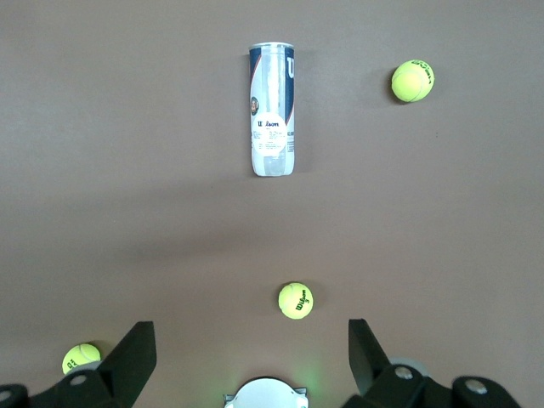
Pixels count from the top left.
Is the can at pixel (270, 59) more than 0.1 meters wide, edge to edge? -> No.
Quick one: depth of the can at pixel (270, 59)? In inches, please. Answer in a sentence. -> The can at pixel (270, 59) has a depth from the camera of 20.0 inches.
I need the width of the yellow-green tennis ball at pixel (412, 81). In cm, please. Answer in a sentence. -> The yellow-green tennis ball at pixel (412, 81) is roughly 6.5 centimeters across.
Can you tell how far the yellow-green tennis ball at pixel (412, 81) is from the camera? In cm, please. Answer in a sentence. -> The yellow-green tennis ball at pixel (412, 81) has a depth from the camera of 53.6 centimeters.
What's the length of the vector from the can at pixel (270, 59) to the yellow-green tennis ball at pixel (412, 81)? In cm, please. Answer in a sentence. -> distance from the can at pixel (270, 59) to the yellow-green tennis ball at pixel (412, 81) is roughly 23.5 centimeters
